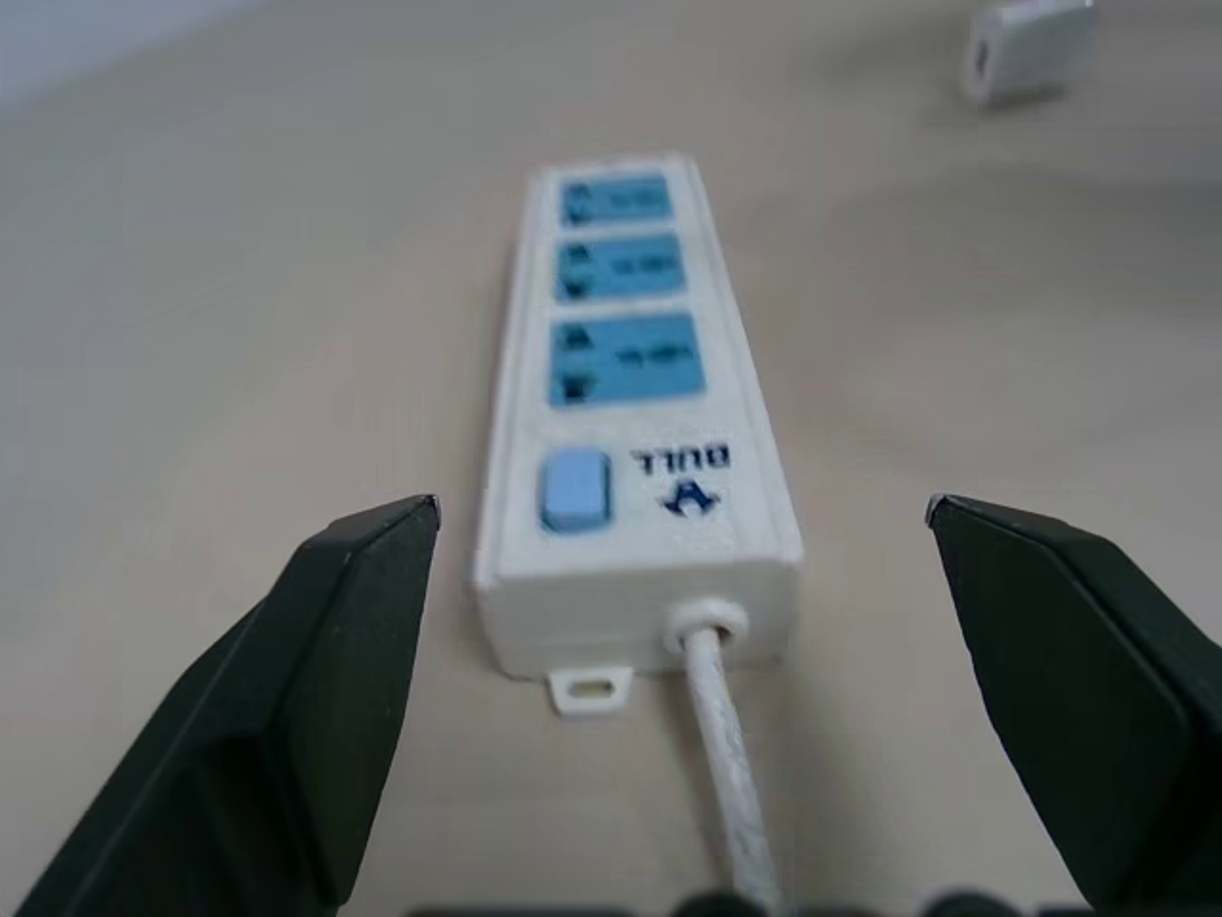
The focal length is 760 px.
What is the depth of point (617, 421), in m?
0.158
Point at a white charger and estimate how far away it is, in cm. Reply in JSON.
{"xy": [1032, 48], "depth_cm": 31.3}
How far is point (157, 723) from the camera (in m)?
0.061
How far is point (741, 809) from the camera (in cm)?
12.4
